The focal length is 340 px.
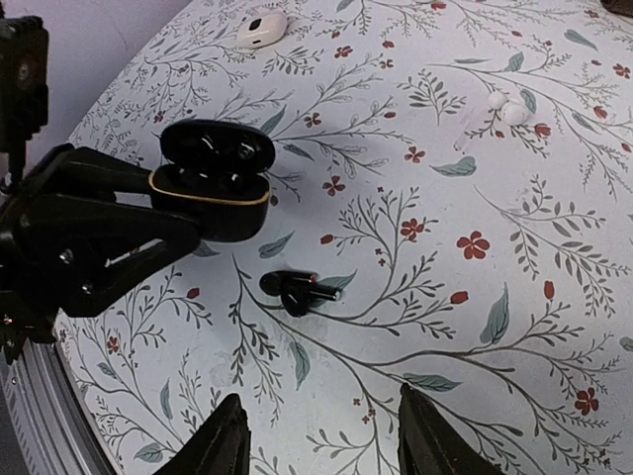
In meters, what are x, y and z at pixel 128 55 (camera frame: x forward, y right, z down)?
(0.494, -0.350, -0.330)

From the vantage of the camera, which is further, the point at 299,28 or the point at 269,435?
the point at 299,28

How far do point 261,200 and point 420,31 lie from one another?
217mm

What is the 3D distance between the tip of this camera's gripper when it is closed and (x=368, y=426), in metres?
0.077

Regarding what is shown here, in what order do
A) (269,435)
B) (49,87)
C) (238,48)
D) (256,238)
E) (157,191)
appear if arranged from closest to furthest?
(157,191), (269,435), (256,238), (238,48), (49,87)

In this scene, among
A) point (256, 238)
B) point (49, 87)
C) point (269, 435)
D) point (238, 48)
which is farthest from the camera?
point (49, 87)

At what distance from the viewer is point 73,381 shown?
9.21 inches

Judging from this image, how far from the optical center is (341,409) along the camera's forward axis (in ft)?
0.523

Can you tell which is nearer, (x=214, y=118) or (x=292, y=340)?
(x=292, y=340)

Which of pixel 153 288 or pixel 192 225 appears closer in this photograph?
pixel 192 225

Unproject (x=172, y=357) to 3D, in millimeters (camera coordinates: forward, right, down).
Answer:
(206, -99, 83)

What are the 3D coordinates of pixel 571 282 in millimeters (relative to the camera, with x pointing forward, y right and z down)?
(140, 131, 24)

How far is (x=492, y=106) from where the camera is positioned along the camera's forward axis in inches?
7.37

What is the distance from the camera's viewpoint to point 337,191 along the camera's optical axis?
20.9 cm

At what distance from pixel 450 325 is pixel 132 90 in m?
0.467

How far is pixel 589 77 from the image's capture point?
173 millimetres

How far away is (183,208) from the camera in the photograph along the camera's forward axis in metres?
0.136

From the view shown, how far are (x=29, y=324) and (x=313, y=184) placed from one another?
18.3 centimetres

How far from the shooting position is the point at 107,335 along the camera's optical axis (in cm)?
23.6

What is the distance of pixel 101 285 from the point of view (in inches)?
5.36

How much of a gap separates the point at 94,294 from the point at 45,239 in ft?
0.122

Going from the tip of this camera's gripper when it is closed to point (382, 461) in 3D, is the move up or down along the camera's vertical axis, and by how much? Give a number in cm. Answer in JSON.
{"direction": "down", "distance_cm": 6.1}

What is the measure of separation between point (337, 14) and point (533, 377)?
340 mm

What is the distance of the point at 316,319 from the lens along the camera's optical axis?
0.601 ft

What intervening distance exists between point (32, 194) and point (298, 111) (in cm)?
19.3

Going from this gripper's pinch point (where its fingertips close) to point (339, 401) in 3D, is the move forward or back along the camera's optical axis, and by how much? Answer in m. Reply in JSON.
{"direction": "forward", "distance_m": 0.068}

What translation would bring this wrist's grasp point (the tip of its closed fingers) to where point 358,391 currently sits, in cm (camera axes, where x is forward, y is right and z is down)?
(6.7, 1.9, 2.8)
